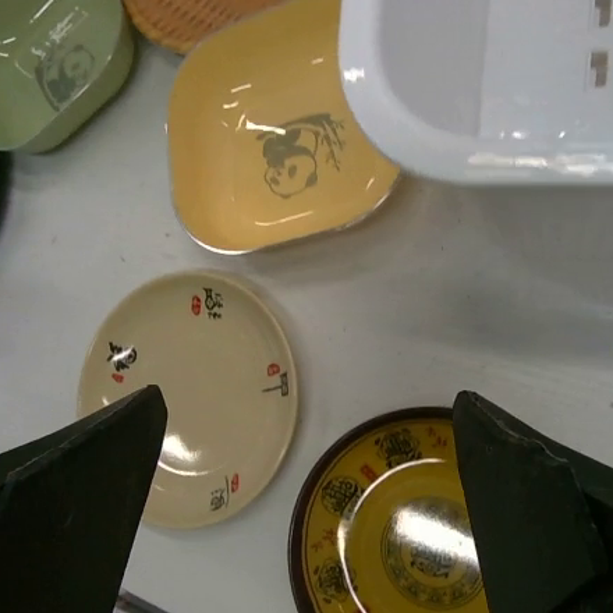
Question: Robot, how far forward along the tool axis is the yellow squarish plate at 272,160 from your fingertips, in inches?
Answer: 8.7 in.

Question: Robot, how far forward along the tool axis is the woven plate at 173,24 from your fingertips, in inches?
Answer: 12.2 in.

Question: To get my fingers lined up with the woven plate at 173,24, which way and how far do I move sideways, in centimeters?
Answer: Left by 10.0 cm.

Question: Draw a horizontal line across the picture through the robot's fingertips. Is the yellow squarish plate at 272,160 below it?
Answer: No.

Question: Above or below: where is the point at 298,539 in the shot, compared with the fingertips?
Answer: Below.

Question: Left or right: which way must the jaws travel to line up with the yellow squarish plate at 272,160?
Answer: Left.

